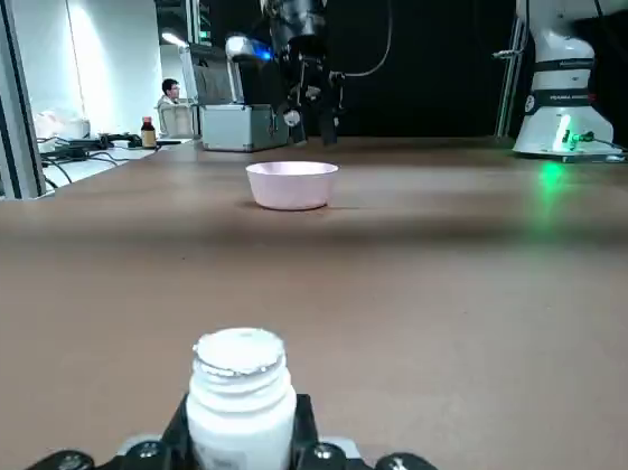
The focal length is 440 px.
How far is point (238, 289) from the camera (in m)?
0.319
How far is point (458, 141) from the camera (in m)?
1.422
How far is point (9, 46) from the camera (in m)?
0.530
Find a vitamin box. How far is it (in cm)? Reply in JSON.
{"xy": [243, 452], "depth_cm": 11.7}
